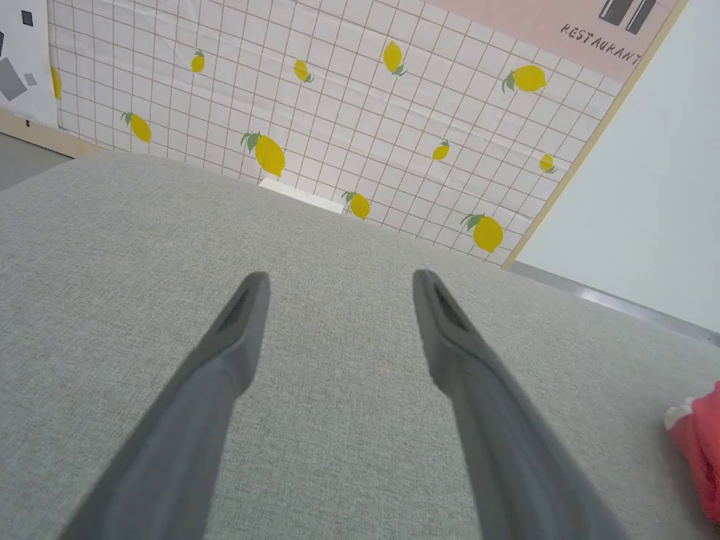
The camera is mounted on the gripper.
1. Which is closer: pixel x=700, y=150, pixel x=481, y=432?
pixel x=481, y=432
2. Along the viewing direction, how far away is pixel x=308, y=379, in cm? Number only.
22.7
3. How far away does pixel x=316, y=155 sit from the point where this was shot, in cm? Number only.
88.4
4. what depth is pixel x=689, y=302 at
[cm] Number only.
126.9
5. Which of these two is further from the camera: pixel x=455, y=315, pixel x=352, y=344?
pixel x=352, y=344
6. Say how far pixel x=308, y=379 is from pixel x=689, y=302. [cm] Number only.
152.7
